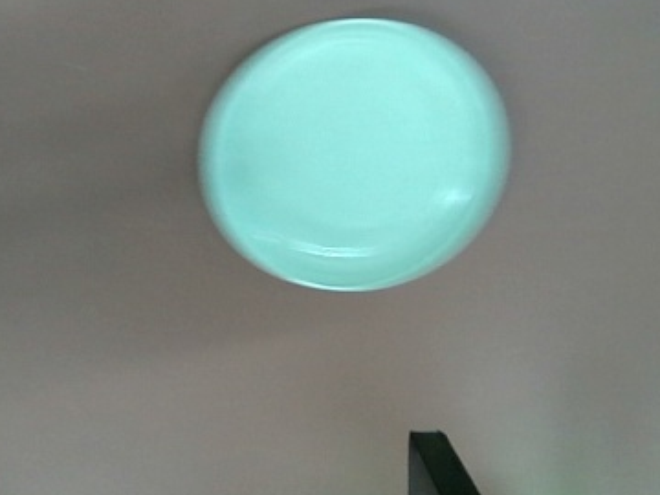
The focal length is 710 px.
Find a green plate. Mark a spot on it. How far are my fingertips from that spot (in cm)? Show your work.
Where the fingertips would meet: pixel (199, 446), depth ≈ 16.4 cm
Green plate: pixel (358, 147), depth ≈ 49.7 cm
Ahead = object depth − fingertip depth = 49.7 − 16.4 = 33.3 cm
Right of the fingertips ≈ 8.9 cm
Down from the fingertips ≈ -8.8 cm
Total distance = √(ahead² + right² + down²) = √(33.3² + 8.9² + (-8.8)²) = 35.6 cm
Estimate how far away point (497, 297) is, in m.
0.55
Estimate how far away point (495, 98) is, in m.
0.47
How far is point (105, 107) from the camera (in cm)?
49.2
